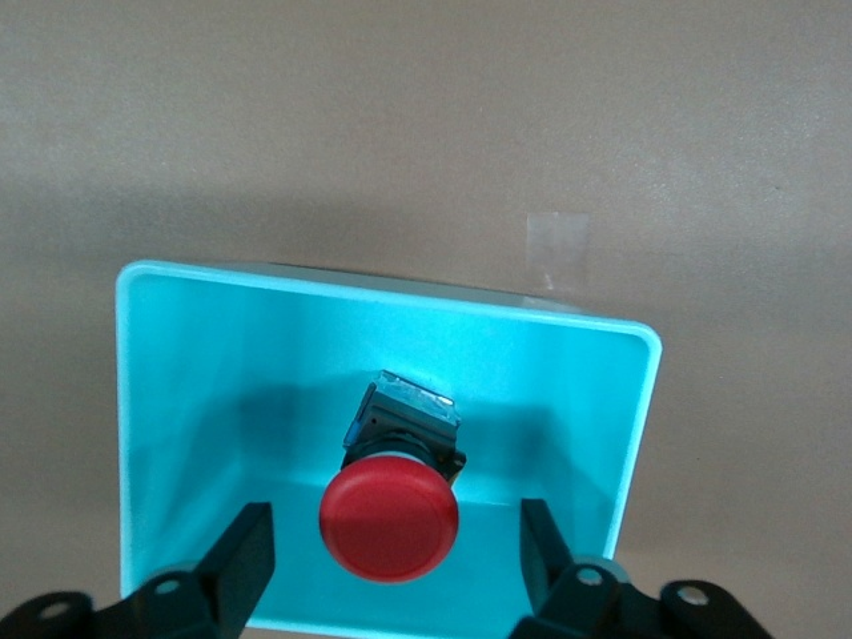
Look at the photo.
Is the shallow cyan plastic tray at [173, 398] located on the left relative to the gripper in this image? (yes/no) yes
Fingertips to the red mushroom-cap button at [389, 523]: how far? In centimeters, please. 1.0 centimeters
